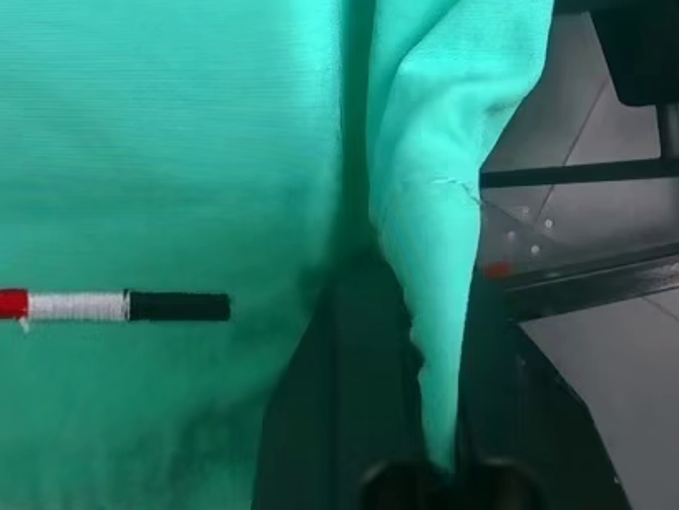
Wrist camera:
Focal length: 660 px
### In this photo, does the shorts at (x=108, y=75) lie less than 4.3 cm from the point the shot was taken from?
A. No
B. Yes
A

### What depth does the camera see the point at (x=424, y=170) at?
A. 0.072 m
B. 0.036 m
A

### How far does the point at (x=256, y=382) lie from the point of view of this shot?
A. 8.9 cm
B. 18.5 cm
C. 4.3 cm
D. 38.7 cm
A

